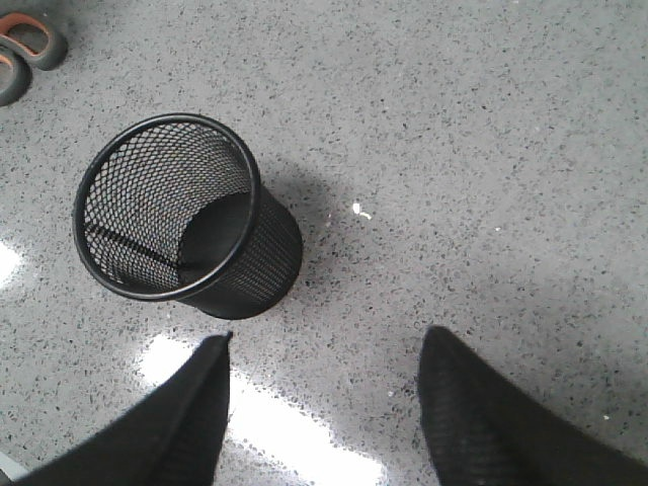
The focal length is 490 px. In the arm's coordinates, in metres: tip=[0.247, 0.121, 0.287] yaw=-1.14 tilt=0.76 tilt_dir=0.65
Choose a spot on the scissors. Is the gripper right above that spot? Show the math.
Scissors: pixel (46, 60)
Spot straight below the gripper: (393, 401)
Offset right in the image: about -0.243 m
Offset up in the image: about 0.256 m
Image right, in the arm's axes = (cos(yaw), sin(yaw)) = (cos(-1.14), sin(-1.14)) = (0.418, -0.909)
Image up, in the arm's axes = (-sin(yaw), cos(yaw)) = (0.909, 0.418)
Move = offset right * image right + offset up * image up = -0.243 * (0.418, -0.909) + 0.256 * (0.909, 0.418) = (0.131, 0.328) m
New position = tip + move = (0.247, 0.121) + (0.131, 0.328) = (0.378, 0.449) m
Distance to move = sqrt(0.131^2 + 0.328^2) = 0.353 m
Lined up (within 0.02 m)? 0.353 >= 0.02, so no
